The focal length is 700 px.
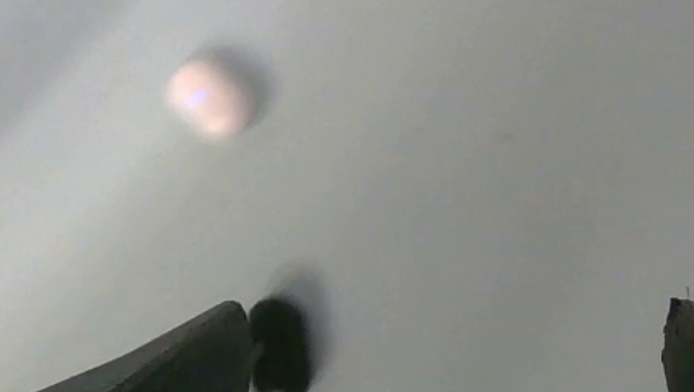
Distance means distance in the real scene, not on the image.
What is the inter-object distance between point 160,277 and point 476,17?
0.28 m

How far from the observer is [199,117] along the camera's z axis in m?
0.50

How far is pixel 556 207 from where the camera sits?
0.42 metres

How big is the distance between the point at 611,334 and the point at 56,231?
1.269ft

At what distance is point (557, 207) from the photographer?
0.42 metres

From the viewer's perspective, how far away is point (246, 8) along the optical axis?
1.756 ft

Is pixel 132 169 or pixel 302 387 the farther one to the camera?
pixel 132 169

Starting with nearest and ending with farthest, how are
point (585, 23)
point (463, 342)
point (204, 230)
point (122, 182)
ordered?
point (463, 342), point (585, 23), point (204, 230), point (122, 182)

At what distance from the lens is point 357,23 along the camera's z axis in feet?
1.65

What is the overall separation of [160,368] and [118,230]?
42.6 centimetres

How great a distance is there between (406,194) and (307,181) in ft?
0.23

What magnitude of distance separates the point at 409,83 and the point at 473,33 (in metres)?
0.06

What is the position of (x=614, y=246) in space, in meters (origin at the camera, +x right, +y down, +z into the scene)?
(0.160, 0.030, 0.400)

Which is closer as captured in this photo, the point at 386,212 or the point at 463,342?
the point at 463,342

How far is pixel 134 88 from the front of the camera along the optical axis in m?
0.55

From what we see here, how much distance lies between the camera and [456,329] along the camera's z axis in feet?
1.37

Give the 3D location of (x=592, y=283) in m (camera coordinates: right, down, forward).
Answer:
(0.145, 0.052, 0.398)

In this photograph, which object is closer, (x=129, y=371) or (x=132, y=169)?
(x=129, y=371)

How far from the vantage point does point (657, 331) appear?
1.239ft

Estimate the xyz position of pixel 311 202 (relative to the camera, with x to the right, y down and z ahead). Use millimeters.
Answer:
(-21, 5, 472)

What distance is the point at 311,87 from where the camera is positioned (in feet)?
1.63

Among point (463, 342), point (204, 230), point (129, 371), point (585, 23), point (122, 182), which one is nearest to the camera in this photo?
point (129, 371)

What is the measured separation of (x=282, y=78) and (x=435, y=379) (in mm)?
235
